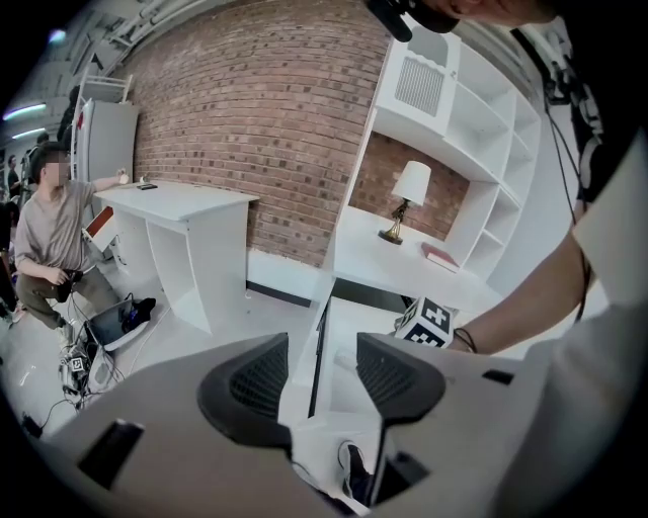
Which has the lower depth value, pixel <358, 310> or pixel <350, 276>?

Pixel <350, 276>

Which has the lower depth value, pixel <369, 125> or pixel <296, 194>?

Pixel <369, 125>

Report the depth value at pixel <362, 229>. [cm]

76.2 cm

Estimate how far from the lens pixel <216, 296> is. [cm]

75.7 cm

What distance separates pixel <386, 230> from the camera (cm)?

84.5 cm

